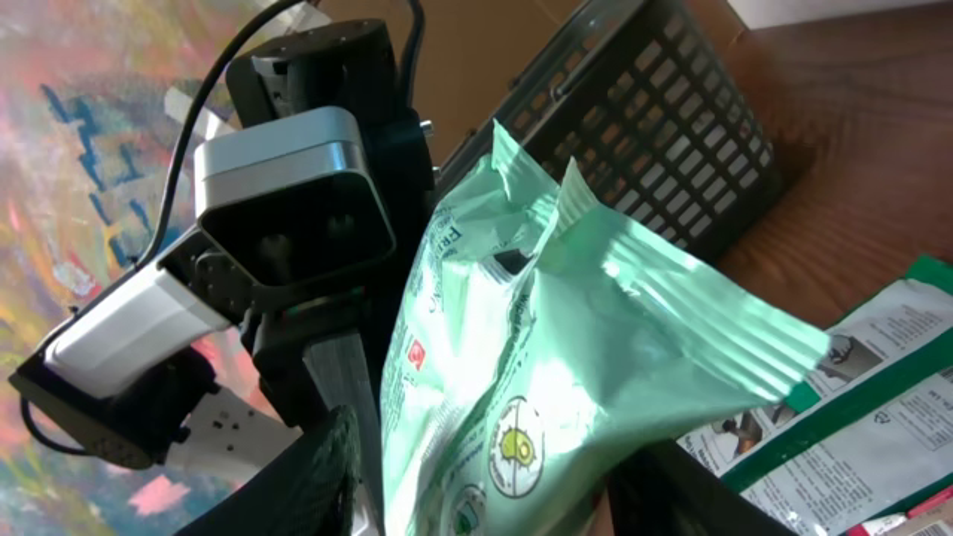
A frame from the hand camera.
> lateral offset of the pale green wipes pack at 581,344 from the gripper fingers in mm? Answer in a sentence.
The off-center distance of the pale green wipes pack at 581,344 from the gripper centerline is 15 mm to the right.
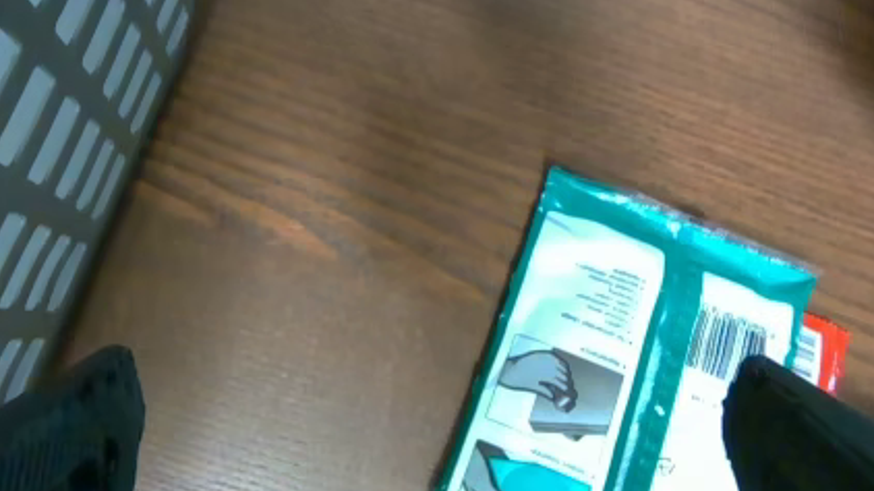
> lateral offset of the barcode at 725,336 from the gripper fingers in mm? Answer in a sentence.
The off-center distance of the barcode at 725,336 from the gripper centerline is 129 mm to the right.
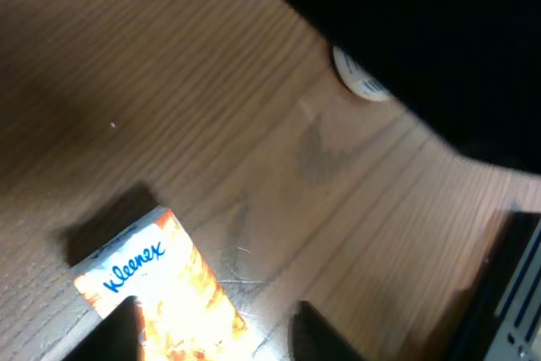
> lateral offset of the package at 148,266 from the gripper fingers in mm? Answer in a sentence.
The off-center distance of the package at 148,266 from the gripper centerline is 32 mm to the left.
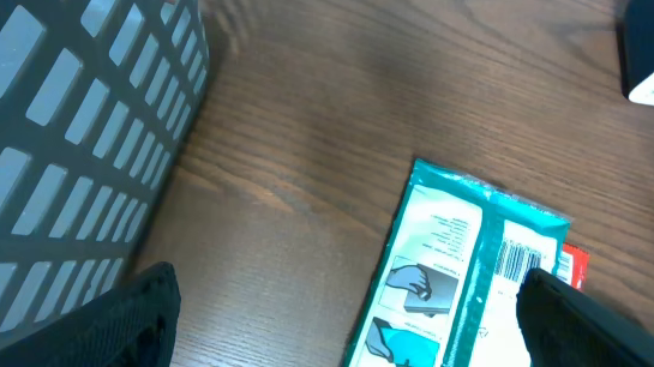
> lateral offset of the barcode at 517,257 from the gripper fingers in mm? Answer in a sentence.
The off-center distance of the barcode at 517,257 from the gripper centerline is 129 mm to the right.
